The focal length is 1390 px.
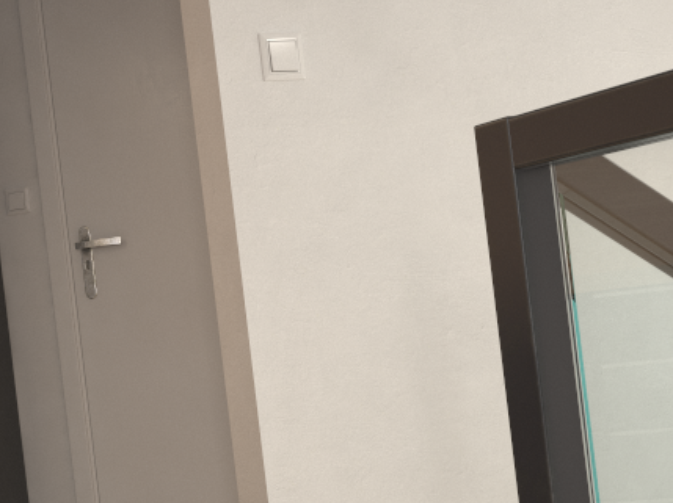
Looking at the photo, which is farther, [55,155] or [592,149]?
[55,155]

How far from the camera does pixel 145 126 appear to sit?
4.02m

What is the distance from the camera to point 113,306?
4.05m

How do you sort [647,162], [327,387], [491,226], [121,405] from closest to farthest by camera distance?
[647,162]
[491,226]
[327,387]
[121,405]

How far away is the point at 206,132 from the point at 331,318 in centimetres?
38

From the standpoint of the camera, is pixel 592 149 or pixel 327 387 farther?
pixel 327 387

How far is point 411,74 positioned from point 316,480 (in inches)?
28.8

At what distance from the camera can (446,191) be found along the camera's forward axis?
2494mm

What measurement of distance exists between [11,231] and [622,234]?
10.3ft

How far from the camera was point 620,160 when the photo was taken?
1.25 meters

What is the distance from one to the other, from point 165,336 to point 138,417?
0.25 meters

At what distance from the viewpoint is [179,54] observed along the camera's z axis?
400 cm

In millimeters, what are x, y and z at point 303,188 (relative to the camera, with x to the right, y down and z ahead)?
(-56, -105, 2347)

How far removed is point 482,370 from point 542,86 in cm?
54

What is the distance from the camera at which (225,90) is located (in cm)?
229

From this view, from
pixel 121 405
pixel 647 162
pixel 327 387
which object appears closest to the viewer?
pixel 647 162

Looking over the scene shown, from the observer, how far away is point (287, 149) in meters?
2.34

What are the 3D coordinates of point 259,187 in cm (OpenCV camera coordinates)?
(-13, -11, 231)

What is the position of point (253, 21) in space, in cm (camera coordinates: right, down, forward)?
(-14, -38, 233)

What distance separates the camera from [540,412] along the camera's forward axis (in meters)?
1.33

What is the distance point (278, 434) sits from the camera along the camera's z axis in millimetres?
2279

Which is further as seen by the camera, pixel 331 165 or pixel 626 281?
pixel 331 165

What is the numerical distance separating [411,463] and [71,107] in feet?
6.79
